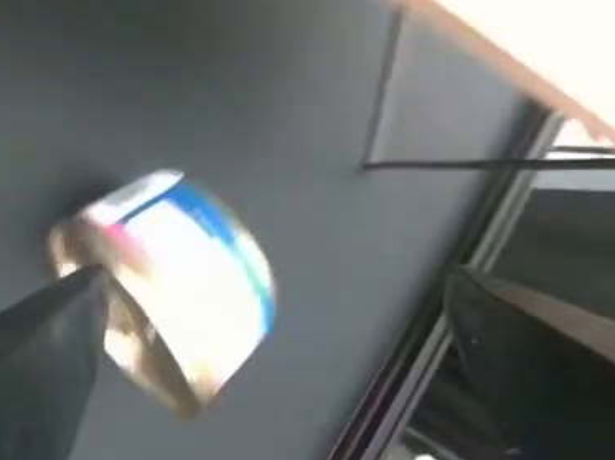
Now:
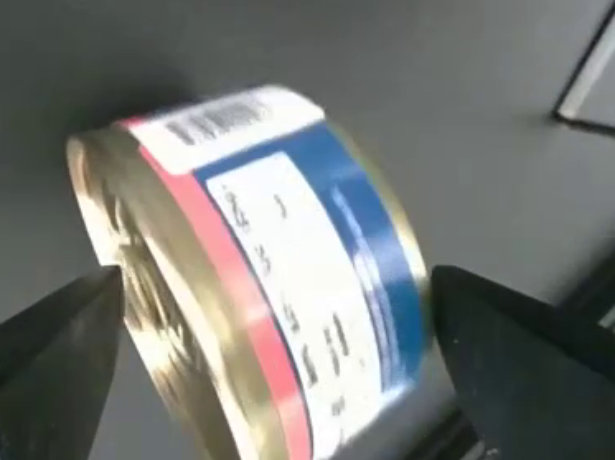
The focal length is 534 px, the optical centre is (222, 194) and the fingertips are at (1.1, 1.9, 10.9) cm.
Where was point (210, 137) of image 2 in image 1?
[126, 201]
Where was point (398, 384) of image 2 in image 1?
[267, 322]
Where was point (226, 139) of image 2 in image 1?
[133, 200]
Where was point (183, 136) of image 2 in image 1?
[113, 204]
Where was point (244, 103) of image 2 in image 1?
[144, 180]
